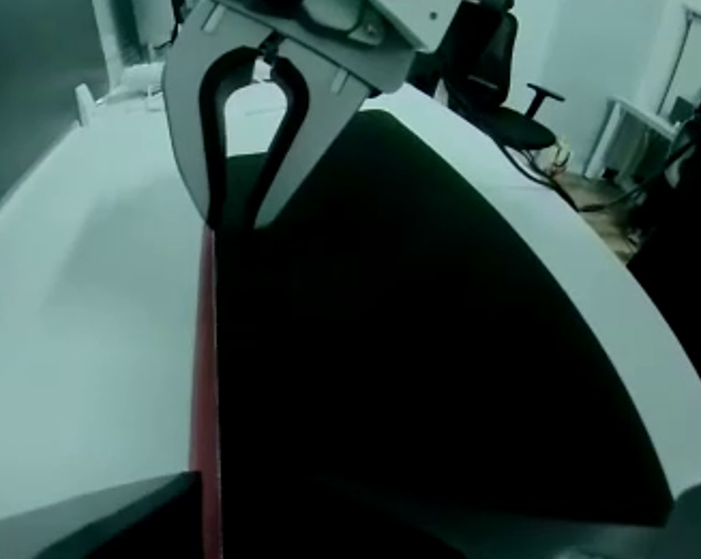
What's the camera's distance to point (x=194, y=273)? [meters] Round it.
0.18m
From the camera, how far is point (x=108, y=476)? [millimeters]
90mm
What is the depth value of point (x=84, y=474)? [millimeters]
87mm
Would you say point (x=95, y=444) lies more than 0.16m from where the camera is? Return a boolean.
false
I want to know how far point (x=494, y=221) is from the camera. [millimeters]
290mm
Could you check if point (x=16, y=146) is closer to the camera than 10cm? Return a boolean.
false
